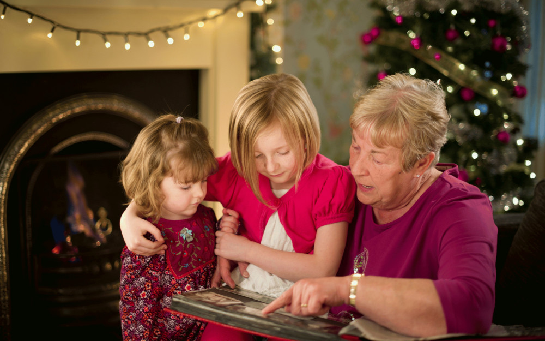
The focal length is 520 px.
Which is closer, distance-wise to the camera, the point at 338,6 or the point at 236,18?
the point at 236,18

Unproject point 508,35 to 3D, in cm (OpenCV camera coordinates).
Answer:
(132, -75, 290)

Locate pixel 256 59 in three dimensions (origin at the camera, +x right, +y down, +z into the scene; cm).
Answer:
(-9, -61, 288)

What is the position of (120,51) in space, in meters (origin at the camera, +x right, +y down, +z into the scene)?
(-0.67, -0.52, 2.28)

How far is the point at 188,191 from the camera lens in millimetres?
1331

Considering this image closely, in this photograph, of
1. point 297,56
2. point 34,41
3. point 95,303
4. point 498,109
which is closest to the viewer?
point 34,41

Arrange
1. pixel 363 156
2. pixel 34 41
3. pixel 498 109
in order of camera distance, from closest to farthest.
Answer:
pixel 363 156 → pixel 34 41 → pixel 498 109

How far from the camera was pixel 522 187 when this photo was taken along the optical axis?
3008 millimetres

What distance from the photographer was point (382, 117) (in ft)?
3.91

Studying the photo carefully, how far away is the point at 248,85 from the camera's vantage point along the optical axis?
134cm

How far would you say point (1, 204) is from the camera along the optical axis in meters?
2.08

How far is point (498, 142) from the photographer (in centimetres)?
292

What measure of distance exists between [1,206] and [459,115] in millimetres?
2396

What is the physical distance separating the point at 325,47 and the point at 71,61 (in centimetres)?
217

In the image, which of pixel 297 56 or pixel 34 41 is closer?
pixel 34 41

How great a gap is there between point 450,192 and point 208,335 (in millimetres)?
703

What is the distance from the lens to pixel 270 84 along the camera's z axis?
4.32 feet

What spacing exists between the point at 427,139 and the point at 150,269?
2.50 ft

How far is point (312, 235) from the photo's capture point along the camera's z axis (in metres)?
1.36

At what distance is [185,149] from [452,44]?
2.06m

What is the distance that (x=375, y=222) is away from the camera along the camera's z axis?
4.46ft

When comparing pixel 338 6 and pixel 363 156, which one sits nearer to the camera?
pixel 363 156

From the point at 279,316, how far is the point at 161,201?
19.2 inches
